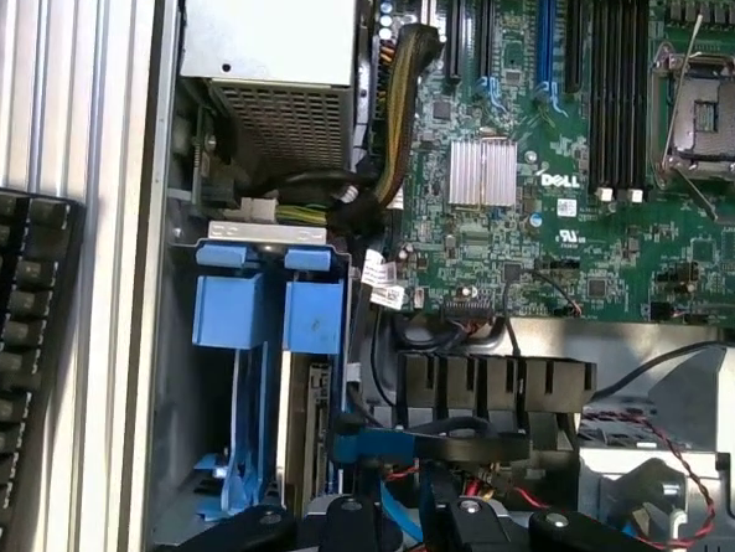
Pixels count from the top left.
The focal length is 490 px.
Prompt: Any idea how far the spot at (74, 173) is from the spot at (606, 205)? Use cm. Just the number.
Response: 36.3

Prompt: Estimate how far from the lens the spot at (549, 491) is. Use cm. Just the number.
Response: 23.7

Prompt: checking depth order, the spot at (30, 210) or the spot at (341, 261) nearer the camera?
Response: spot at (341, 261)

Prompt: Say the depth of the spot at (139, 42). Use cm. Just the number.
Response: 34.1

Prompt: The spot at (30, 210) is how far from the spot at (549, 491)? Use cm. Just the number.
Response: 33.9

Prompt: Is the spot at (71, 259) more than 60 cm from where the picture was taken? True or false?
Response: false

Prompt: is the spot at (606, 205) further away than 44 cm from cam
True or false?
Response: false

